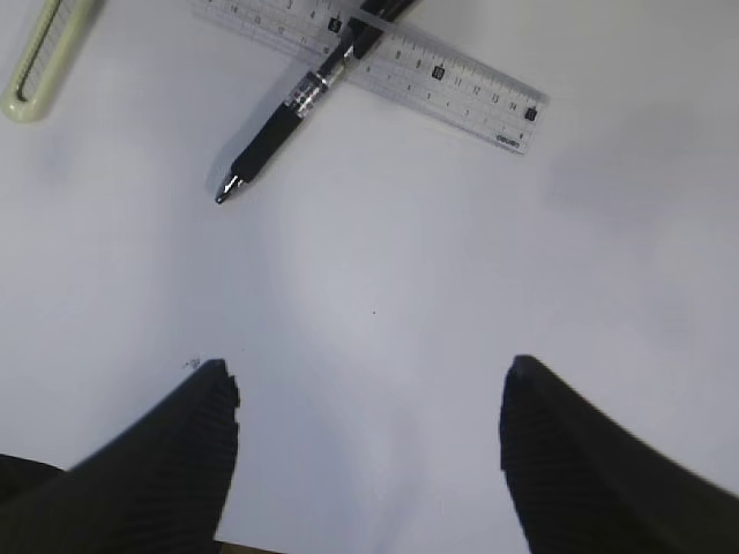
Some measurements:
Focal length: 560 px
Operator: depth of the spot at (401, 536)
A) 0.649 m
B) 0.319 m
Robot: B
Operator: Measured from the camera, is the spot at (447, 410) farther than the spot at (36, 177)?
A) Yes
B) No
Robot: A
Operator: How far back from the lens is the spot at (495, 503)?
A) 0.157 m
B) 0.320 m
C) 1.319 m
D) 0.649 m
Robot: B
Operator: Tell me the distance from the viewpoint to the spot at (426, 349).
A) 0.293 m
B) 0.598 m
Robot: A
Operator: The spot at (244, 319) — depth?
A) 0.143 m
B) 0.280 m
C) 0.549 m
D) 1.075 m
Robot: B
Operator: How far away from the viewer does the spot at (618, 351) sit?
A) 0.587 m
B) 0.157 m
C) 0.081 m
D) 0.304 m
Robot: D
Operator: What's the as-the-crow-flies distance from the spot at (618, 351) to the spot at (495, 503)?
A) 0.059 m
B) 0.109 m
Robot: B
